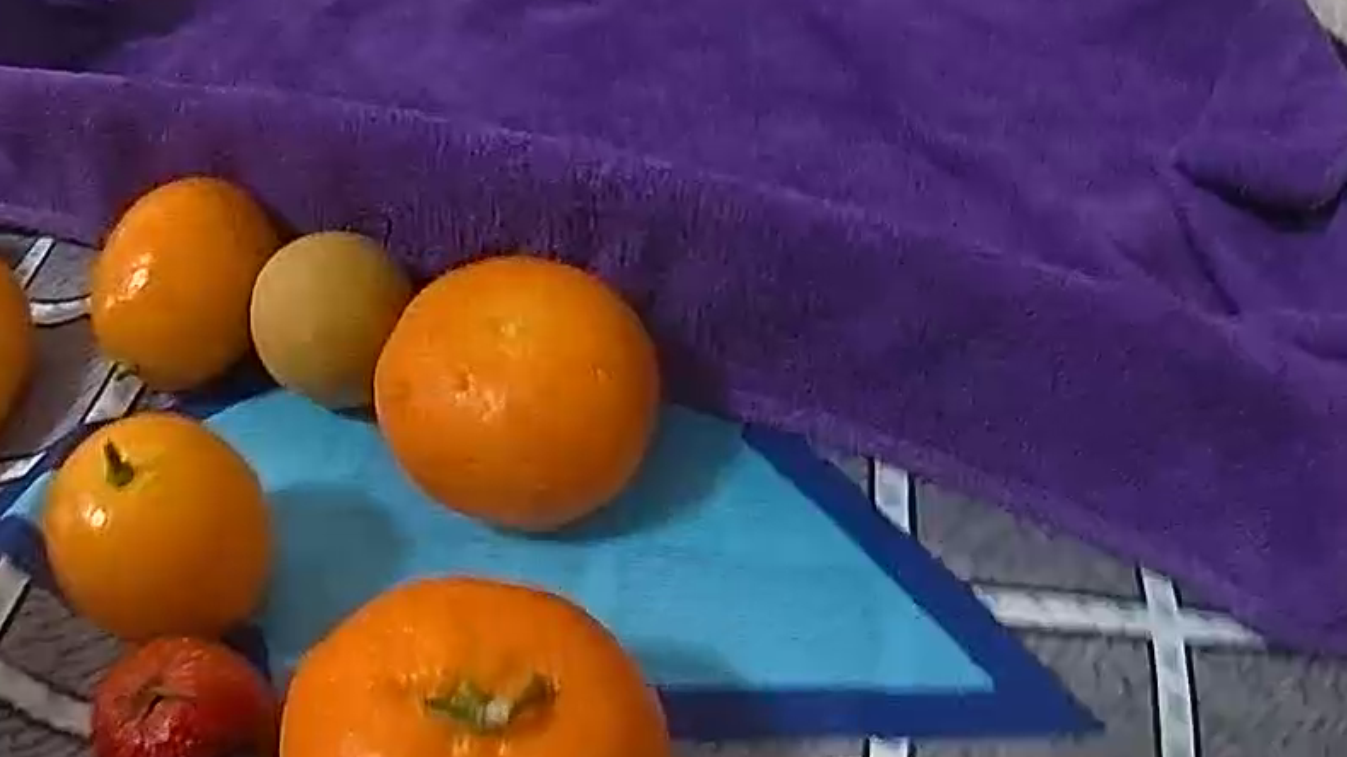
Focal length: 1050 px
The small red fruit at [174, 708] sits 11.5 centimetres from the camera.
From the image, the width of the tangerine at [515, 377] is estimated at 3.8 centimetres.
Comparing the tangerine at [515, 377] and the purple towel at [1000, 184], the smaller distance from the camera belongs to the tangerine.
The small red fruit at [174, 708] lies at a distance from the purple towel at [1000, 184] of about 17.2 centimetres.
